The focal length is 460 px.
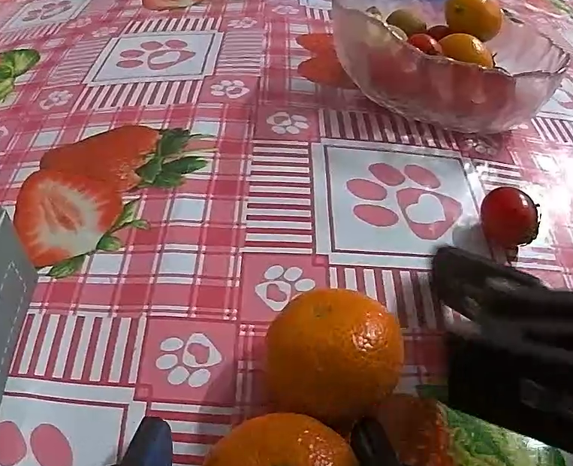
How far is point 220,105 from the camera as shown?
22.6 centimetres

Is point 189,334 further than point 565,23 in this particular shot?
No

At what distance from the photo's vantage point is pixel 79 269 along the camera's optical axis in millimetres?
157

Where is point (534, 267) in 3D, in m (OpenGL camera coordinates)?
(0.101, -0.010, -0.169)

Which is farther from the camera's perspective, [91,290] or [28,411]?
[91,290]

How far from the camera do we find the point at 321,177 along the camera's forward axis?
19.3cm

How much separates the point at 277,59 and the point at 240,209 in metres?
0.13

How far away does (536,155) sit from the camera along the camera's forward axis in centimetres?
22.0

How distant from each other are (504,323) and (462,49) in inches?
6.68

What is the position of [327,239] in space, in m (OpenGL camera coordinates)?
(0.015, -0.002, -0.171)

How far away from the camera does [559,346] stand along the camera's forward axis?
0.280 feet

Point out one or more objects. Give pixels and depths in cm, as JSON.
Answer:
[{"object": "tomato", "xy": [508, 216], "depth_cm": 16.4}]

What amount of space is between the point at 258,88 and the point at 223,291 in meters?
0.13

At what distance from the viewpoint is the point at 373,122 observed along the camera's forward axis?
0.736 ft

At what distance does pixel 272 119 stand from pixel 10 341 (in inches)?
5.97

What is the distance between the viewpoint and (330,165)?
199 mm

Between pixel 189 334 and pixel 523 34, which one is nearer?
pixel 189 334

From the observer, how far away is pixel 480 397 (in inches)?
3.73
